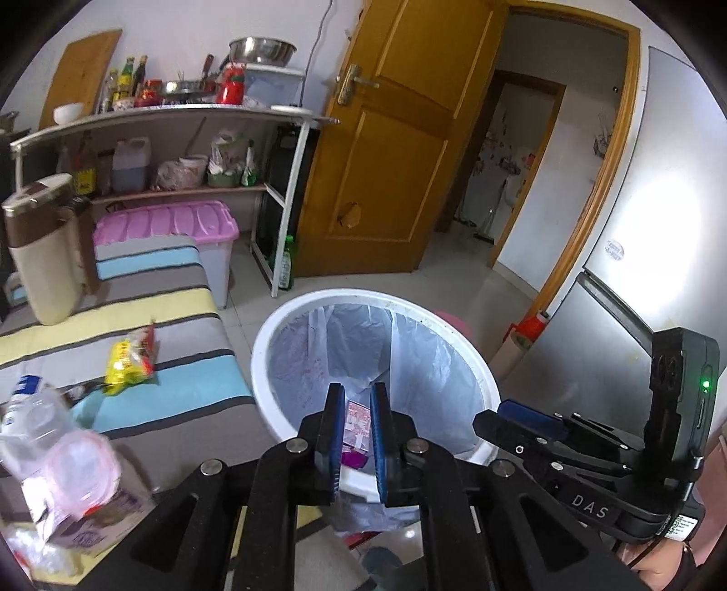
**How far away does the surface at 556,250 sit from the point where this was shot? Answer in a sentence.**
From the lens, the surface at 556,250 is about 73.2 inches away.

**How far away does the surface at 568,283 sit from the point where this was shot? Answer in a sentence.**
From the lens, the surface at 568,283 is about 36.9 inches away.

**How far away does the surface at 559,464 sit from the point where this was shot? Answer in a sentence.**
From the lens, the surface at 559,464 is about 3.7 inches away.

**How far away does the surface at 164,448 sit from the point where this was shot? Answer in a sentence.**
From the lens, the surface at 164,448 is about 5.3 inches away.

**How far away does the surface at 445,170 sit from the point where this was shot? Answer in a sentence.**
From the lens, the surface at 445,170 is about 50.9 inches away.

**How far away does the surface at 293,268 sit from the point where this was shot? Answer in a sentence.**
From the lens, the surface at 293,268 is about 45.2 inches away.

